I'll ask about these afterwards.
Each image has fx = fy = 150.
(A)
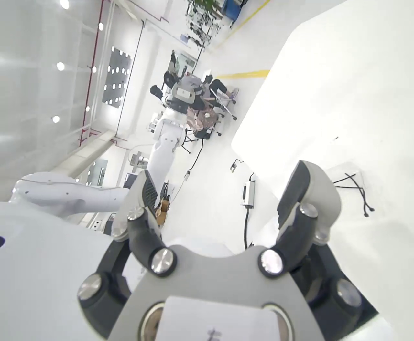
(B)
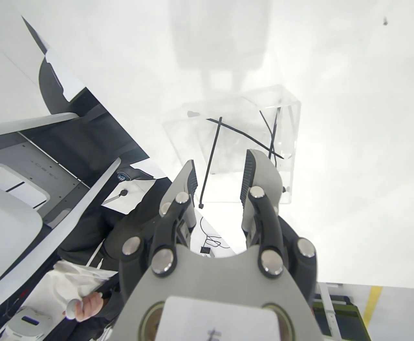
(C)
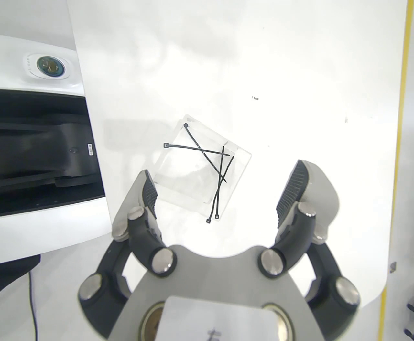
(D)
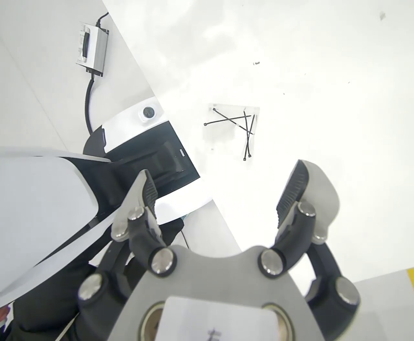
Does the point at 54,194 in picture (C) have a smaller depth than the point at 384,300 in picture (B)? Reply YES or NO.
YES
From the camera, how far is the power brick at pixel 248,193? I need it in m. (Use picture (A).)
about 1.42 metres
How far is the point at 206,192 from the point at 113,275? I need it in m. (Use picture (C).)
about 0.14 metres
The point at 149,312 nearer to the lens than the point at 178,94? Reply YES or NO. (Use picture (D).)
YES
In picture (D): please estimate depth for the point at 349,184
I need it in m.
about 0.29 metres
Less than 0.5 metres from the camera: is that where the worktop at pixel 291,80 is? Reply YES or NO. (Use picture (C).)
YES
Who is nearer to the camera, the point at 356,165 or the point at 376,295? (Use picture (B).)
the point at 356,165
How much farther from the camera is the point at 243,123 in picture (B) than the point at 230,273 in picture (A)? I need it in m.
0.08 metres
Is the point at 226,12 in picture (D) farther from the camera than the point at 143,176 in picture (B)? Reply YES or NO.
NO
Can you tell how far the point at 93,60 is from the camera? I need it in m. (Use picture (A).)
about 6.05 metres
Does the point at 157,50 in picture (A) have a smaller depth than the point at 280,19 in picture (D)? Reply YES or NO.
NO
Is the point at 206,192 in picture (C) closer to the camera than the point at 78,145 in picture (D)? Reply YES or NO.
YES
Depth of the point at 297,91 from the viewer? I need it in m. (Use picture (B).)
about 0.11 metres
